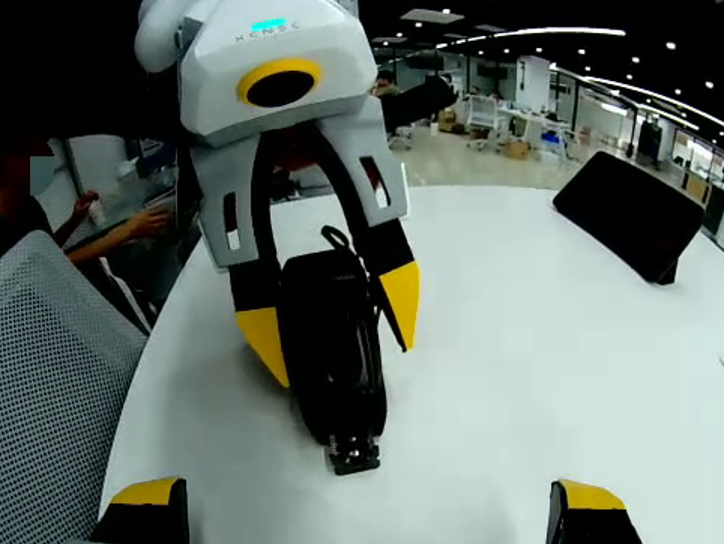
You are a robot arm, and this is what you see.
**Question:** What distance is the surface at [610, 149] from the camera at? Report lengths in inches. Use a full sentence.
**Answer:** The camera's distance to the surface at [610, 149] comes out to 153.5 inches.

**Question:** Depth-wise, the tape measure at [328, 338] or the surface at [416, 287]: which comes first? Use a full sentence.
**Answer:** Looking at the tape measure at [328, 338] and the surface at [416, 287], what sits nearer the lens is the tape measure at [328, 338].

**Question:** what depth is the surface at [373, 191] at
Report lengths in inches. Use a full sentence.
**Answer:** In camera coordinates, the surface at [373, 191] has a depth of 5.8 inches.

